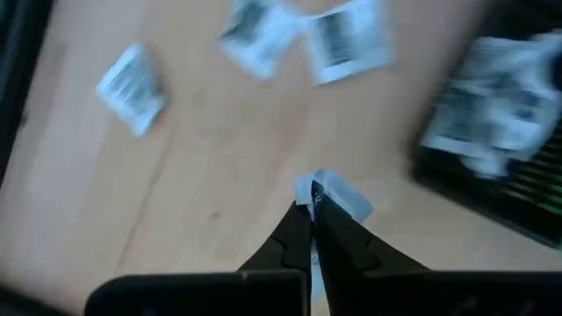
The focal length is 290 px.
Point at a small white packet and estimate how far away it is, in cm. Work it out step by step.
Pixel: (127, 88)
Edges: (115, 63), (158, 112)
Size in the image = sqrt((158 - 115)^2 + (112 - 63)^2) = 65 px
Real size: about 5.1 cm
Distance from the camera = focal length * real size / size in the image = 290 * 5.1 / 65 = 22.8 cm
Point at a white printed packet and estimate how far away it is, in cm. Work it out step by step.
Pixel: (348, 34)
Edges: (309, 49), (387, 29)
Size in the image = sqrt((387 - 309)^2 + (49 - 29)^2) = 81 px
Real size: about 5.8 cm
Distance from the camera = focal length * real size / size in the image = 290 * 5.8 / 81 = 20.8 cm
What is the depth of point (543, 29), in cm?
19.9
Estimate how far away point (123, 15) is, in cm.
21.0
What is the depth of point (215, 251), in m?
0.24
